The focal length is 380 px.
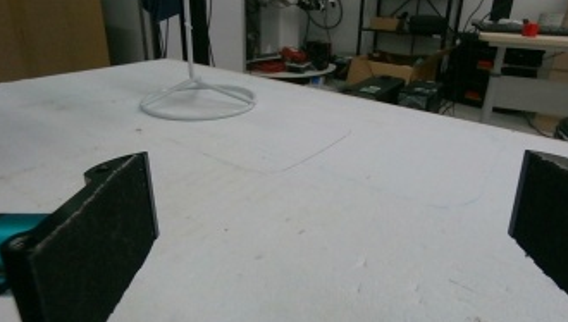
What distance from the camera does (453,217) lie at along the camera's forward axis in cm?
23.7

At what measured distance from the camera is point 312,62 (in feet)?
10.33

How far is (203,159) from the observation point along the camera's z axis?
0.31 meters

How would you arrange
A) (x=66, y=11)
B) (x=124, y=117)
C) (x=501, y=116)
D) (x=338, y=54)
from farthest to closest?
(x=338, y=54)
(x=501, y=116)
(x=66, y=11)
(x=124, y=117)

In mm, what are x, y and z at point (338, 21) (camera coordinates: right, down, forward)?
(501, -1282, 3391)

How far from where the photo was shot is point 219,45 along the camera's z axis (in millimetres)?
2399

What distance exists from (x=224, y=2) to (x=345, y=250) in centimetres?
238.8

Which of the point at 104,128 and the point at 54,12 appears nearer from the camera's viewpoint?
the point at 104,128

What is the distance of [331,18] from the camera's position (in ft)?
11.16

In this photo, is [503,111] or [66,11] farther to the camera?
[503,111]

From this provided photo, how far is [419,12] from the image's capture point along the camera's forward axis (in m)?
3.05

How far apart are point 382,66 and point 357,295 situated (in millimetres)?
2503

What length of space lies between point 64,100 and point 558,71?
7.847 feet

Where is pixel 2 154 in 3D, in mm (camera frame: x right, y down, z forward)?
(-235, -6, 316)

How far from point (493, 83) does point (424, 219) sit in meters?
1.68

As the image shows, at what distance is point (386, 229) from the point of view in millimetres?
225

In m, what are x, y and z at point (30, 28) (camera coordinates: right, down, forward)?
(-1.086, -0.568, 1.601)

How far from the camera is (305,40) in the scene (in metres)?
3.59

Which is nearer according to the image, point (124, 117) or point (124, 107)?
point (124, 117)

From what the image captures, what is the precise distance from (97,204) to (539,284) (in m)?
0.20

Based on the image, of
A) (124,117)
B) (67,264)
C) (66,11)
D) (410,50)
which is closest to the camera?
(67,264)

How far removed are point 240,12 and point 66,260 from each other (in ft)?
8.45

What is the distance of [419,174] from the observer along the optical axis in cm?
29.0
